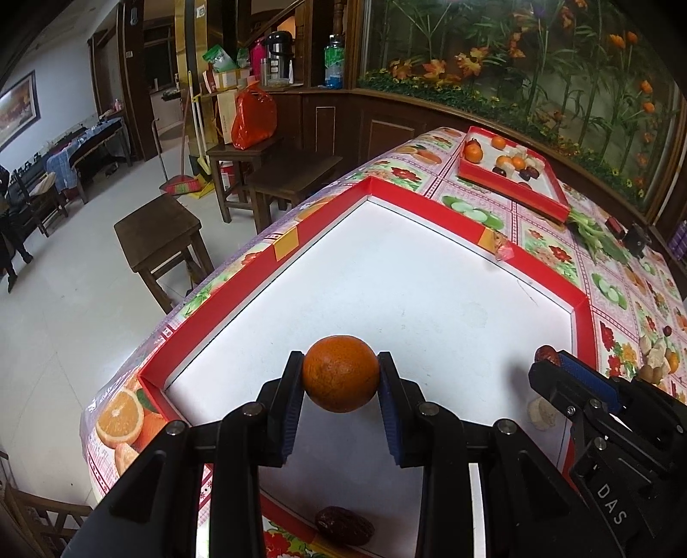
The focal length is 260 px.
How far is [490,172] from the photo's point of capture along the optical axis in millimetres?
326

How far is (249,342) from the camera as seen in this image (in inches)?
6.26

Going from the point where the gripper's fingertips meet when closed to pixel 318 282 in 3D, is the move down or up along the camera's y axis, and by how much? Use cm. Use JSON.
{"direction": "up", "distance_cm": 4.1}

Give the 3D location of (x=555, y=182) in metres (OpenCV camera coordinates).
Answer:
(0.427, -0.215, 0.363)

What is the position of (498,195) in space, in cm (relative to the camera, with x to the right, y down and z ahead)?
(24.3, -14.6, 33.7)

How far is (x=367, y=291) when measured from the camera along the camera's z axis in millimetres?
191

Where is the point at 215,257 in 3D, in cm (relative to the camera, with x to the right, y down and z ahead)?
(-66.9, -17.8, 130.5)

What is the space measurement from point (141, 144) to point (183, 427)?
3700 mm

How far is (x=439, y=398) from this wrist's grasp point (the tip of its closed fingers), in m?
0.068

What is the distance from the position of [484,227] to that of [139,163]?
3744mm

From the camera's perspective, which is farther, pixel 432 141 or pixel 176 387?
pixel 432 141

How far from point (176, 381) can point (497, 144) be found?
69.7 centimetres

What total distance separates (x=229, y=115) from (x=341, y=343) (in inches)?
55.22

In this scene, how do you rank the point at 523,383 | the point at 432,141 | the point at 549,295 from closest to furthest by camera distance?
1. the point at 523,383
2. the point at 549,295
3. the point at 432,141

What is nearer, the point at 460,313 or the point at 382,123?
the point at 460,313

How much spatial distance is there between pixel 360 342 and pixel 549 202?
1.287 feet

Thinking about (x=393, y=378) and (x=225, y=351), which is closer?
(x=393, y=378)

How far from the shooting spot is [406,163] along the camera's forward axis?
35.2 cm

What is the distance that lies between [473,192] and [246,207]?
1.431 m

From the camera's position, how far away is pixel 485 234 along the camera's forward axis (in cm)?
21.7

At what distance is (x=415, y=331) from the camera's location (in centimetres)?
17.3

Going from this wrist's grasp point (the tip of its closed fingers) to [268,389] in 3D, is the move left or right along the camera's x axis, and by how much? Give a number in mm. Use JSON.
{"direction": "left", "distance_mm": 27}

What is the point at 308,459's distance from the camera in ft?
0.386

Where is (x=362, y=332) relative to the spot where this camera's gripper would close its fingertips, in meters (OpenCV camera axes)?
(0.015, -0.008, 0.039)

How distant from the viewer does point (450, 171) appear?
0.367 meters

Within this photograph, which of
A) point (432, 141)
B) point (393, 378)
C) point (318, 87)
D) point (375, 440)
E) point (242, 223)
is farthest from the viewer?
point (242, 223)

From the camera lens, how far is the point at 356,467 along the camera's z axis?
116 millimetres
